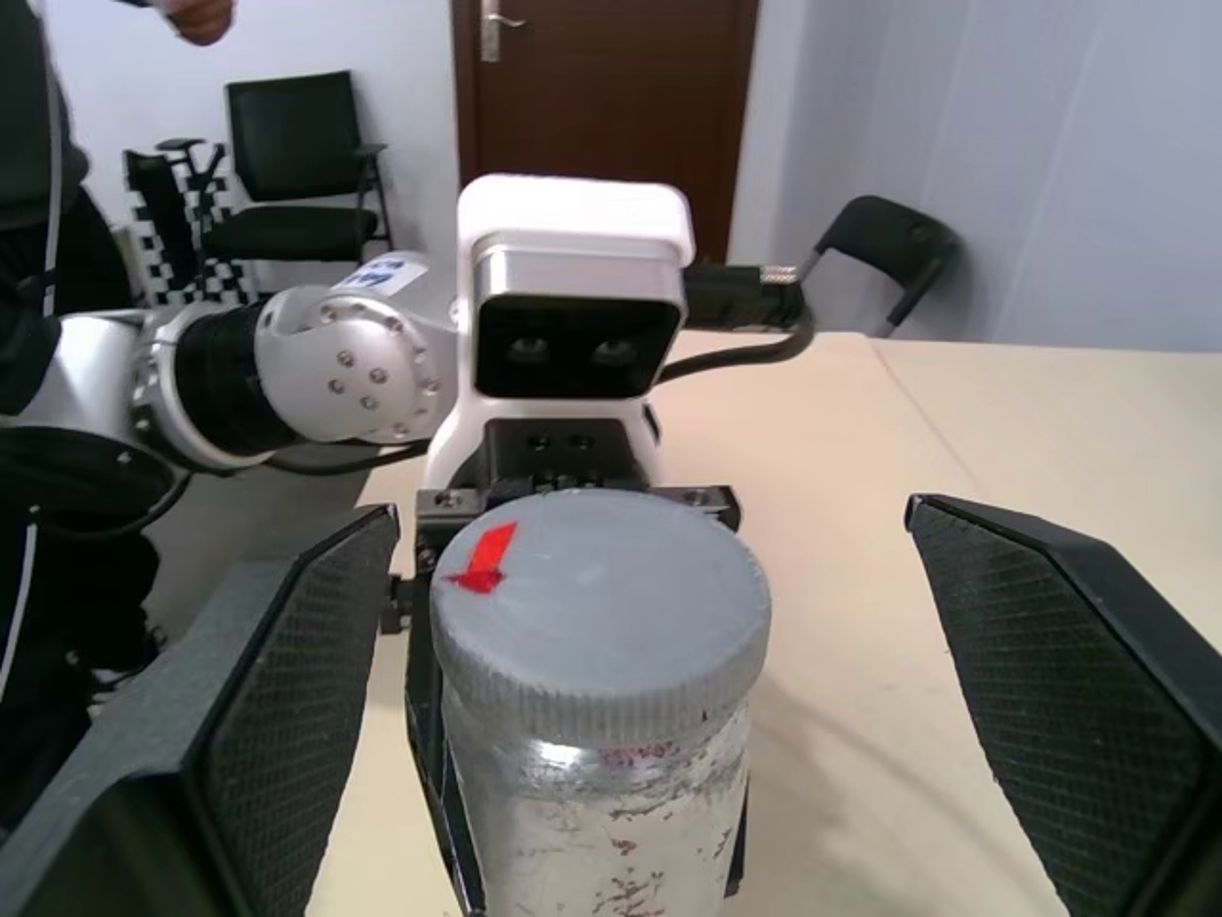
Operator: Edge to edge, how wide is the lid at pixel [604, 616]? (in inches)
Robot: about 1.7 in
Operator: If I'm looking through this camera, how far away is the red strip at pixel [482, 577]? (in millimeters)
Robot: about 99 mm
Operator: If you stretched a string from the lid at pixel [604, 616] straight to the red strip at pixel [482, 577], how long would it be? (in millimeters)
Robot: about 17 mm
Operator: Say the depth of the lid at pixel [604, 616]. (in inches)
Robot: about 3.7 in
